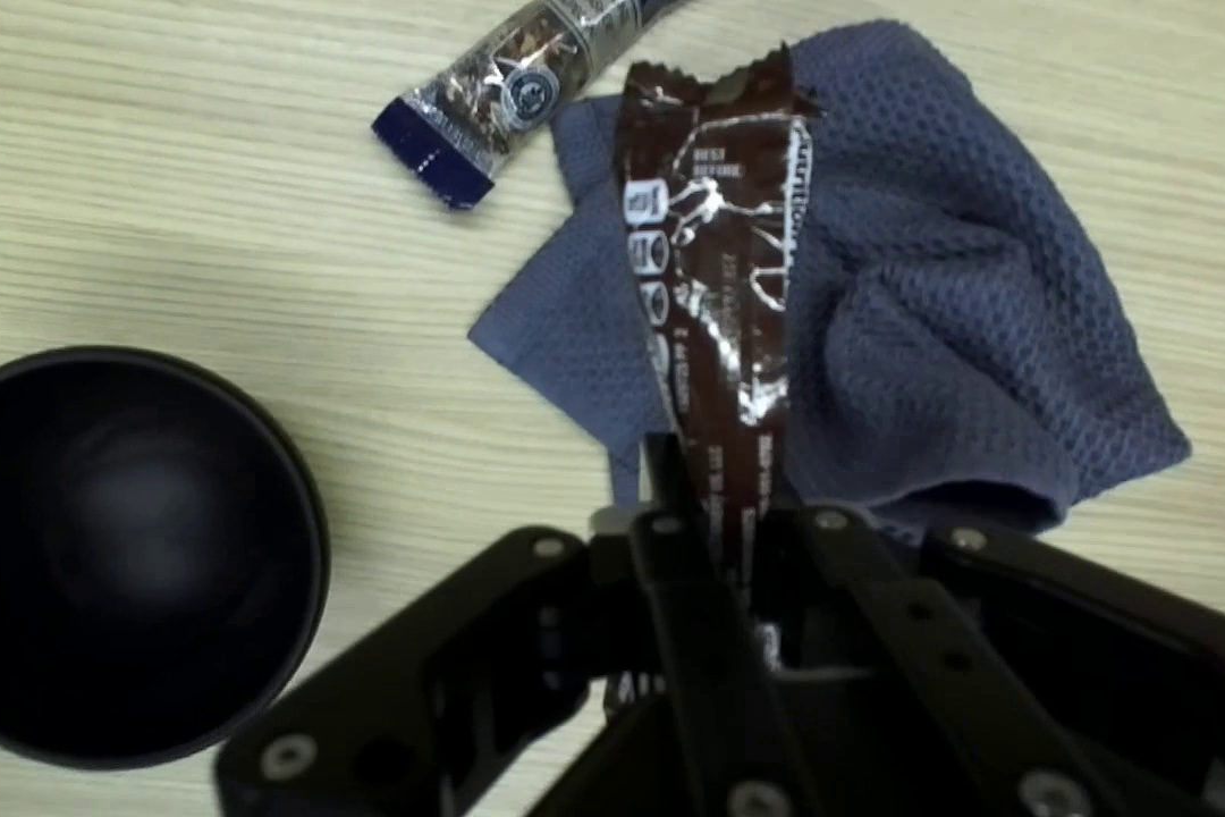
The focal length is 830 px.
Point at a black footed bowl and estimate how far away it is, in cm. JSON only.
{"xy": [103, 556], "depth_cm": 27.7}
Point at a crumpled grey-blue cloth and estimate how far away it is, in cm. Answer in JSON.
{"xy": [964, 274], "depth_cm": 25.2}
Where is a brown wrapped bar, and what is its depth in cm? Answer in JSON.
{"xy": [717, 295], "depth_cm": 13.0}
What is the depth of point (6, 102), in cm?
27.7
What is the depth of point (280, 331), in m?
0.290
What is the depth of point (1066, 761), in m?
0.073
